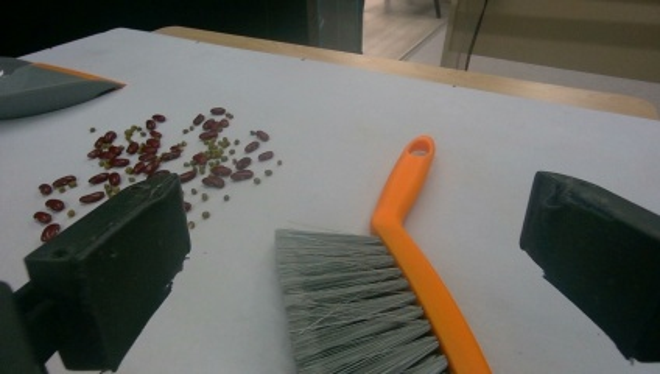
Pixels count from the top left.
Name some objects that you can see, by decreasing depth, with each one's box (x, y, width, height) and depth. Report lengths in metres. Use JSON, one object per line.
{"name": "red bean", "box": [210, 165, 22, 11], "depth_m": 0.268}
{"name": "red bean", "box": [179, 168, 19, 16], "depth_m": 0.265}
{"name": "red bean", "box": [230, 170, 24, 11], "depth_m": 0.263}
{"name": "red bean", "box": [202, 175, 22, 14], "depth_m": 0.259}
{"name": "red bean", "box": [79, 192, 27, 12], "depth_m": 0.250}
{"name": "red bean", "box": [45, 199, 20, 13], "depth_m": 0.243}
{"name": "red bean", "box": [40, 223, 21, 19], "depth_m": 0.224}
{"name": "orange handled brush", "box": [276, 136, 214, 238], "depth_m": 0.167}

